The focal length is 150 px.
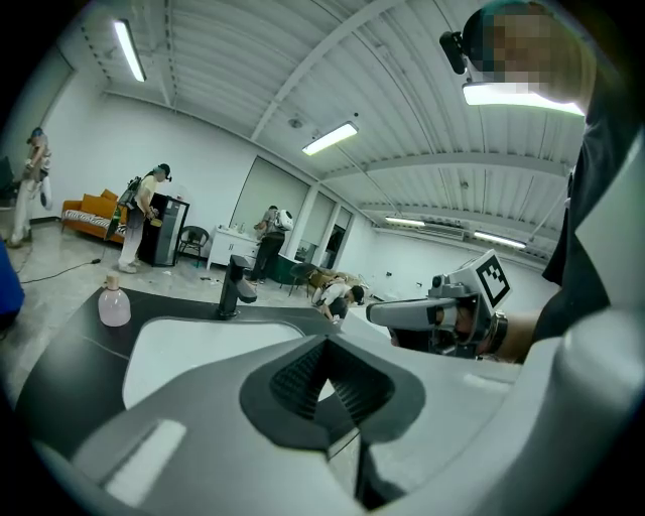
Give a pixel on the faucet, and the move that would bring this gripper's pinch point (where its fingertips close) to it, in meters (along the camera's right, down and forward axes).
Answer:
[233,286], offset (-0.247, 0.020, 0.254)

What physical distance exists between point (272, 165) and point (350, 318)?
137.40 inches

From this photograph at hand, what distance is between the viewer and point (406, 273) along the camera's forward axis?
4.447 meters

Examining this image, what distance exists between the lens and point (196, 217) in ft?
7.844

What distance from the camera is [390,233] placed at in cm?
497.8

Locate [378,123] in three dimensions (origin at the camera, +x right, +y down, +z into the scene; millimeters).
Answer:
(716, -1794, 1549)

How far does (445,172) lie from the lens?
73.04 inches

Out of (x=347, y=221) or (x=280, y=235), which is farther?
(x=347, y=221)

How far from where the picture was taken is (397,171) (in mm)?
2426

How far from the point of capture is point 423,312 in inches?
5.45

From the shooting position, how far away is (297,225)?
3809 millimetres

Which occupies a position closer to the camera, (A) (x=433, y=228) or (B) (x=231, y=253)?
(B) (x=231, y=253)

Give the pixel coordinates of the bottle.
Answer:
(112,301)

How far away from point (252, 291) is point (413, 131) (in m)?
2.440

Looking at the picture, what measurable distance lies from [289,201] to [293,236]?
0.892m

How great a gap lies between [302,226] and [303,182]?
1128 millimetres

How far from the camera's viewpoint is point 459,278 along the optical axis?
0.156m

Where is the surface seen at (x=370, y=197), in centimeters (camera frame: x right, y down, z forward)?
(127.1, -170.8, 391.7)

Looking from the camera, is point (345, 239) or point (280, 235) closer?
point (280, 235)
